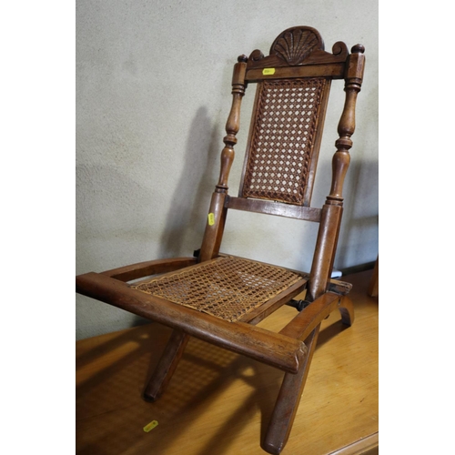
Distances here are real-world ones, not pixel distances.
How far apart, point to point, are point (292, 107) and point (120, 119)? ~0.386 m.
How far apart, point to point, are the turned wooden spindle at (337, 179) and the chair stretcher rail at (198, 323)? ~0.453 m.
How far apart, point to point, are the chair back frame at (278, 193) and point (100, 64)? ~0.473 m.
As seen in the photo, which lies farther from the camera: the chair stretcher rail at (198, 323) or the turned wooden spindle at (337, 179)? The turned wooden spindle.
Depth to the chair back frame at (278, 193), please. ~1.109 m.
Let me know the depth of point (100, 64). ~1.072 m.
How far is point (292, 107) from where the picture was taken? ~1.112 m.
